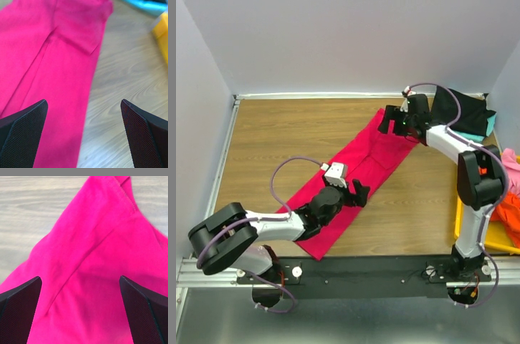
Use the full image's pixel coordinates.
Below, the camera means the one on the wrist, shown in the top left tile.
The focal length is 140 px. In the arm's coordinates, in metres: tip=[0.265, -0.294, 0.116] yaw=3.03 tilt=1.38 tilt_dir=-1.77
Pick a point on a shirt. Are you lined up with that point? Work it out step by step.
Shirt: pixel (36, 63)
Where the gripper would land, going straight down: (62, 122)
Gap right in the picture ≈ -0.058 m
Gap up in the picture ≈ 0.099 m
Picture right, in the arm's axes = (cos(yaw), sin(yaw)) = (cos(3.03), sin(3.03)) = (-0.994, 0.111)
Picture up, in the arm's axes = (-sin(yaw), cos(yaw)) = (-0.111, -0.994)
Move = gap right × picture right + gap up × picture up = -0.058 × (-0.994, 0.111) + 0.099 × (-0.111, -0.994) = (0.047, -0.105) m
Target = tip + move = (0.265, -0.294) + (0.047, -0.105) = (0.312, -0.399) m
Length of the move = √(0.047² + (-0.105)²) = 0.115 m
Lined up (within 0.02 m)? 0.115 ≥ 0.02, so no
